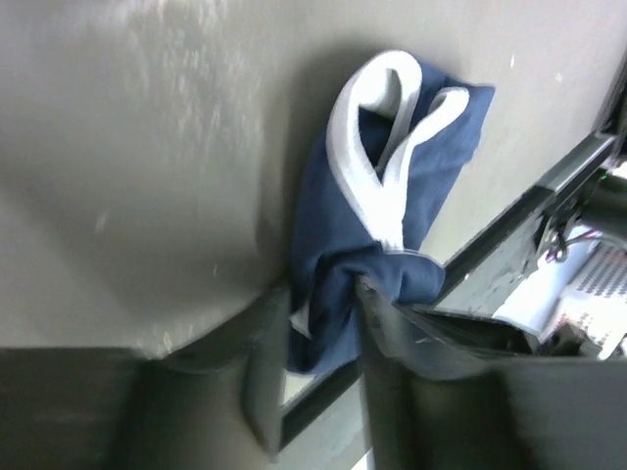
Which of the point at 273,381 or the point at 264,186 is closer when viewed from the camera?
the point at 273,381

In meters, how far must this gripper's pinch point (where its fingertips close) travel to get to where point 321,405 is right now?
0.122

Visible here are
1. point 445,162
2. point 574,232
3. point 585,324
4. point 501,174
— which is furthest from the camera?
point 585,324

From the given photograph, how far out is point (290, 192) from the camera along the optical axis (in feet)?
0.428

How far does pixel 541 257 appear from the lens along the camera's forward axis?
1.372 ft

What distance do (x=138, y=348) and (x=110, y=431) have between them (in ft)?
0.314

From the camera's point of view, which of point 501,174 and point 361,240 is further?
point 501,174

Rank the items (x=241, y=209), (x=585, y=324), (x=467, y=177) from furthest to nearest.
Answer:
(x=585, y=324) > (x=467, y=177) > (x=241, y=209)

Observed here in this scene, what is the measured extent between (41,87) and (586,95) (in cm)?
36.0

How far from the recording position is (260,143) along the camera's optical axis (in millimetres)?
113

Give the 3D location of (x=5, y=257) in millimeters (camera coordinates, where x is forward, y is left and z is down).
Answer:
(81, 67, 5)

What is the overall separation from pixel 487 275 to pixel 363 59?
0.263 metres

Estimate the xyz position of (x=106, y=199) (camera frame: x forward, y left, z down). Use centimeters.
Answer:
(9.0, 5.0, -0.9)

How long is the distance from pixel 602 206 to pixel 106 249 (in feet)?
1.509

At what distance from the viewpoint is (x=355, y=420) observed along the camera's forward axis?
271mm

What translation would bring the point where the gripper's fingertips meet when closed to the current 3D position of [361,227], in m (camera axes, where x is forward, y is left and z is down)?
(-0.015, -0.014, -0.022)

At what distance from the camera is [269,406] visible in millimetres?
92

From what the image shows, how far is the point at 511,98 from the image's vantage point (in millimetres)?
213

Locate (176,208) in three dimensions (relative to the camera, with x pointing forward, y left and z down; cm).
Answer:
(10.4, 3.9, -0.8)

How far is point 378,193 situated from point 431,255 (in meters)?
0.122

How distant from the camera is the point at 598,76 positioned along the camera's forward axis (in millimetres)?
300

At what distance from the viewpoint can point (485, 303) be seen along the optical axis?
0.360m

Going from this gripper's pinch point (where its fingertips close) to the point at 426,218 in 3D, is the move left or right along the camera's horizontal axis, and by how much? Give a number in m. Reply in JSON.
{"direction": "right", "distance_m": 0.048}

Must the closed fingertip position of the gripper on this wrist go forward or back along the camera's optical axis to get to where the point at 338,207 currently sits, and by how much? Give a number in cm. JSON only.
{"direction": "back", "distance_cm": 2.1}

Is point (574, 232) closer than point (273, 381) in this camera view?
No

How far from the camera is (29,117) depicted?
0.240 ft
